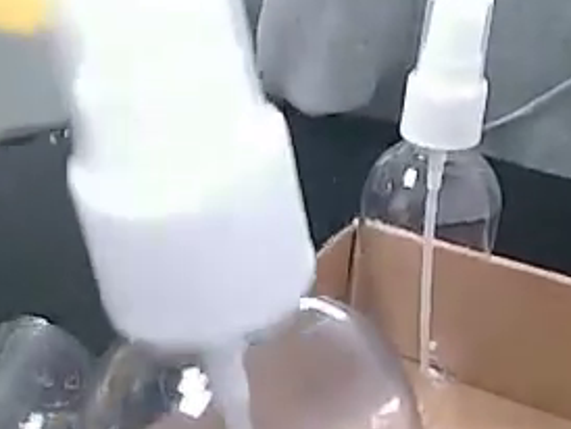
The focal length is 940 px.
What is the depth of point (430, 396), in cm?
34.0
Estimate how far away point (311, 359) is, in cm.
11.1
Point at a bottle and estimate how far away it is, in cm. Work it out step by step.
Pixel: (436, 188)
Endpoints: (381, 156), (501, 197)
Apparent size = sqrt((501 - 381)^2 + (197 - 156)^2) = 127 px
Physical size: about 3.9 cm
Depth = focal length * physical size / apparent size = 940 * 3.9 / 127 = 28.9 cm
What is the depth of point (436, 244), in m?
0.30
